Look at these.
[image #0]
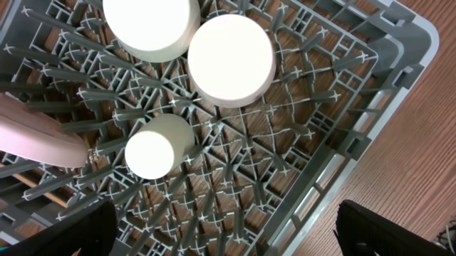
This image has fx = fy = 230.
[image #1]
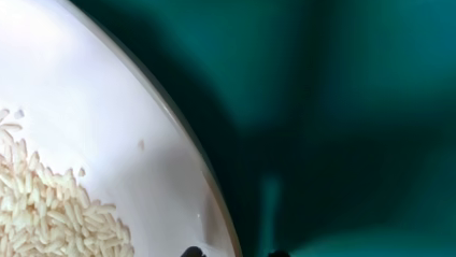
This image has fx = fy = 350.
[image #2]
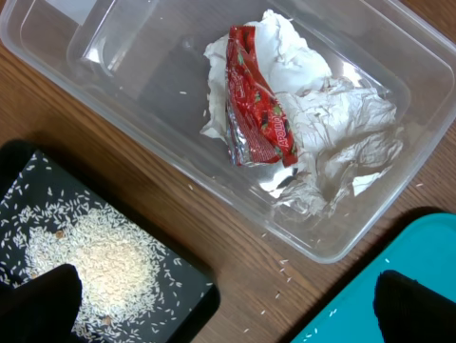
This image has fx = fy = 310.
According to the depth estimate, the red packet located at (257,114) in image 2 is 280 millimeters from the camera.
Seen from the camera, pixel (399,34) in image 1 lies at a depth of 77 millimeters.
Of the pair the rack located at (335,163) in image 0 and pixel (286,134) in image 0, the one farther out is pixel (286,134) in image 0.
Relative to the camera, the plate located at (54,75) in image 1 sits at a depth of 96 millimeters.
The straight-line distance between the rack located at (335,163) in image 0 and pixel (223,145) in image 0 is 157 millimeters.
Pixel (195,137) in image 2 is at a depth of 328 millimeters.
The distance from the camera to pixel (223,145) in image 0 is 355 millimeters.
